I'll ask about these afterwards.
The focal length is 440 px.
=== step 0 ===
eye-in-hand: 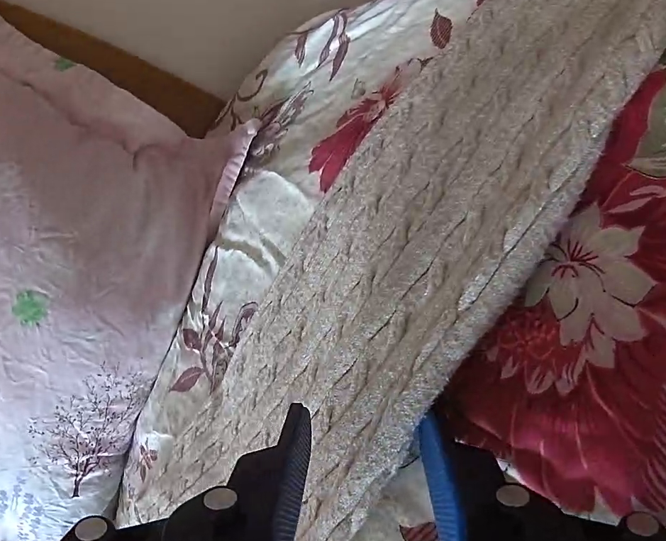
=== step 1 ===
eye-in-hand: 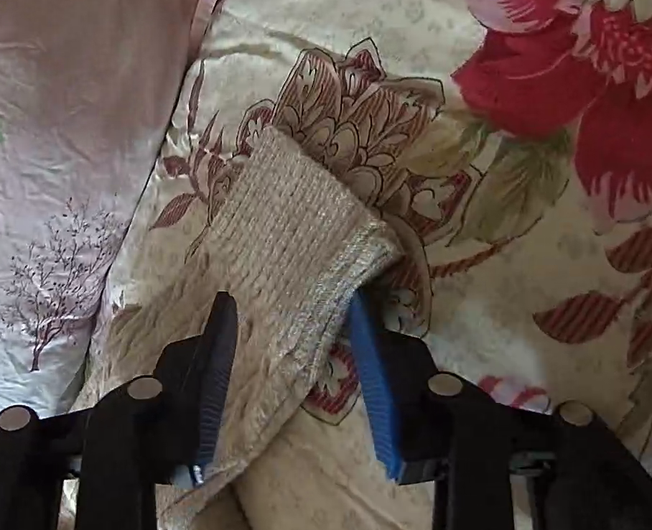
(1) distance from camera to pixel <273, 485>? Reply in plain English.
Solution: Approximately 5.5 inches.
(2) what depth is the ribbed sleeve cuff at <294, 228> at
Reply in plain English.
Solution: Roughly 5.6 inches from the viewpoint.
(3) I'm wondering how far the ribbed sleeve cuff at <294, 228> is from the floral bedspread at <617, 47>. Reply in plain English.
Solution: It comes to 4.3 inches.
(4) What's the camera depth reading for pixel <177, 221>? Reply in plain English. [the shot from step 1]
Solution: That's 8.7 inches.
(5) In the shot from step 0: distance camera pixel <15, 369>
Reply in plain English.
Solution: Estimated at 8.8 inches.
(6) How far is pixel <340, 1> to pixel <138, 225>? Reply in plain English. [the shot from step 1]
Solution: Straight line: 6.9 inches.
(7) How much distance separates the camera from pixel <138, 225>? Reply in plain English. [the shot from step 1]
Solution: It's about 9.8 inches away.
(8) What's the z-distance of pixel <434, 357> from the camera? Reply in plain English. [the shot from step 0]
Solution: Its depth is about 4.4 inches.
